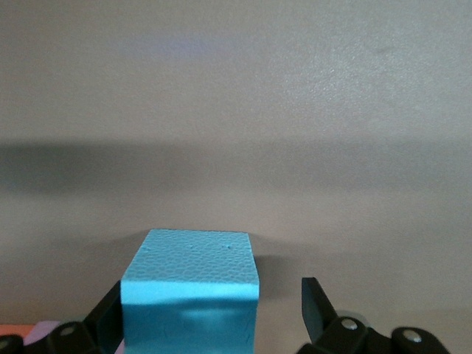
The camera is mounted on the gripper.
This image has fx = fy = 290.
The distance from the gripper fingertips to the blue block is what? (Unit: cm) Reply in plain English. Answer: The blue block is located 5 centimetres from the end effector's fingertips.
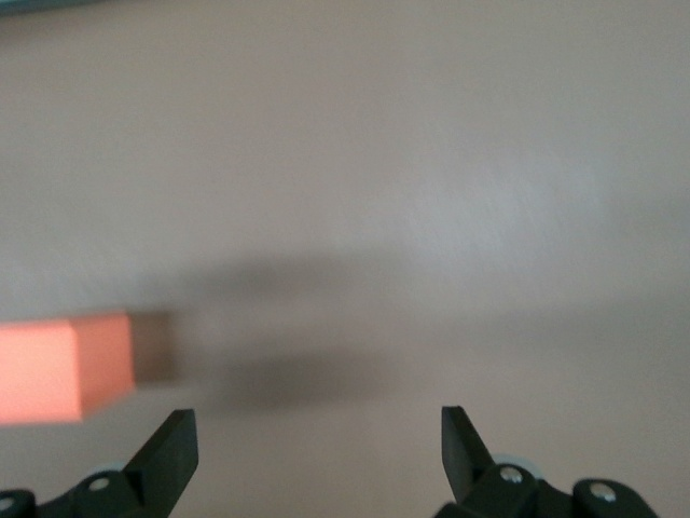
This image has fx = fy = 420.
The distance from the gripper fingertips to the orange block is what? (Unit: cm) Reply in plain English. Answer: The orange block is located 20 centimetres from the end effector's fingertips.
